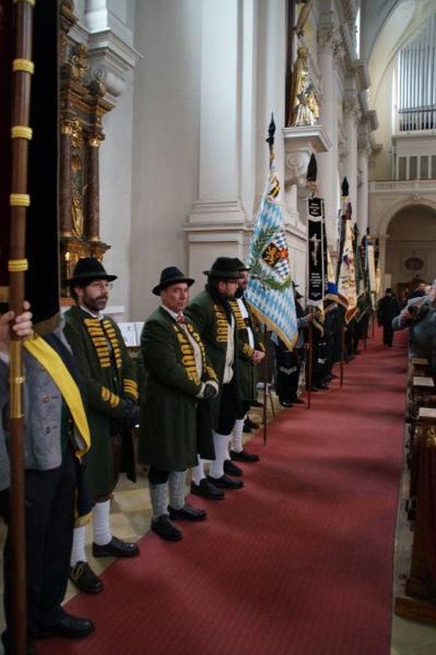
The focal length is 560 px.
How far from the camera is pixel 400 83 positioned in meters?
25.9

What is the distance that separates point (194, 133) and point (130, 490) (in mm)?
5098

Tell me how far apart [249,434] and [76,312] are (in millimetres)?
3289

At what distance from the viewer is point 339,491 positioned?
421cm

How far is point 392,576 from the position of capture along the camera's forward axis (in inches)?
117

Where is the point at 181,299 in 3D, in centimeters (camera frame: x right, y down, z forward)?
(-22, -17, 341)

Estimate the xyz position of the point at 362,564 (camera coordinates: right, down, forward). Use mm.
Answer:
(799, 1314, 3094)

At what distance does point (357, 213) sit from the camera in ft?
69.3

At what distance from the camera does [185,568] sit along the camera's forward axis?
297cm

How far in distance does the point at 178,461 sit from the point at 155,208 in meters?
5.02

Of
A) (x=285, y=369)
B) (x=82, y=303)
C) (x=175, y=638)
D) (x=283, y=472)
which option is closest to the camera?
(x=175, y=638)

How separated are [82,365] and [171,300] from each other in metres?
0.81

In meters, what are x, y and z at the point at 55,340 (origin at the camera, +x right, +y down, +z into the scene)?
(-0.61, 0.05, 2.11)

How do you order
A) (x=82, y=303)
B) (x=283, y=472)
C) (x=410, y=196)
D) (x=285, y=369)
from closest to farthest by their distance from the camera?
(x=82, y=303) < (x=283, y=472) < (x=285, y=369) < (x=410, y=196)

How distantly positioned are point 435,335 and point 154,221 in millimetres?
4326

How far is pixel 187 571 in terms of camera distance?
2939 millimetres

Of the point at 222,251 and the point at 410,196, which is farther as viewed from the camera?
the point at 410,196

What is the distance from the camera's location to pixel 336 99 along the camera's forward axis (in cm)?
1458

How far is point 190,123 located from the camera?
7512mm

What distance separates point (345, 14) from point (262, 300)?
13146 mm

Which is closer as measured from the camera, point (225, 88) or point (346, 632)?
point (346, 632)

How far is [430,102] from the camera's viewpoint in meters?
25.4

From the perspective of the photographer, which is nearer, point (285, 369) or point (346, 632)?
point (346, 632)
